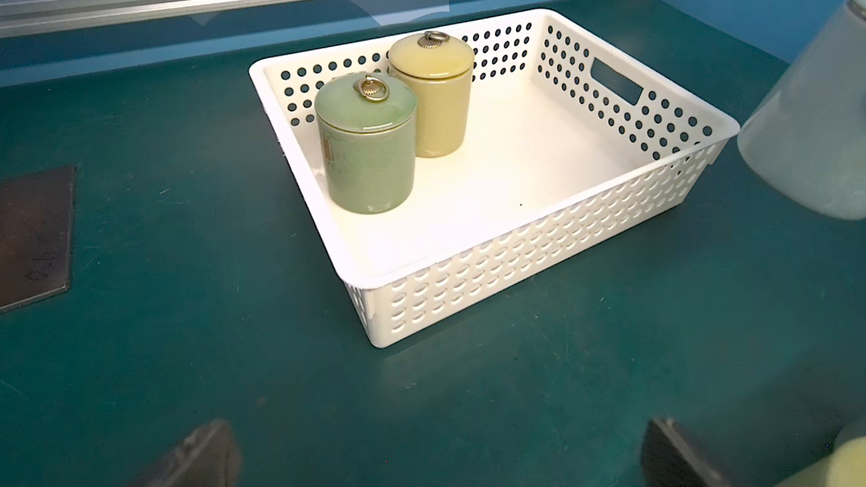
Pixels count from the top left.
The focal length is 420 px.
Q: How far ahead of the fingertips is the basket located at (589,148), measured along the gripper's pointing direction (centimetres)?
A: 32.8 centimetres more.
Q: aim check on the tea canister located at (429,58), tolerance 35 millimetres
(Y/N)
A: Y
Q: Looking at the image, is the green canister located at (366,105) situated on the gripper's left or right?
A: It's left for the green canister located at (366,105).
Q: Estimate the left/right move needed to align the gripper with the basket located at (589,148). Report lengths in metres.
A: Should be 0.146 metres right.
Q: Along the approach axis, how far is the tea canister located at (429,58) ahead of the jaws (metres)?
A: It's 0.301 metres.
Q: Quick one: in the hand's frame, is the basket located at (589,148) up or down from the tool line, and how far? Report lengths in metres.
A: It's 0.074 metres down.
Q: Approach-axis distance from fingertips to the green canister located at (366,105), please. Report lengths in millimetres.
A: Looks like 236 millimetres.
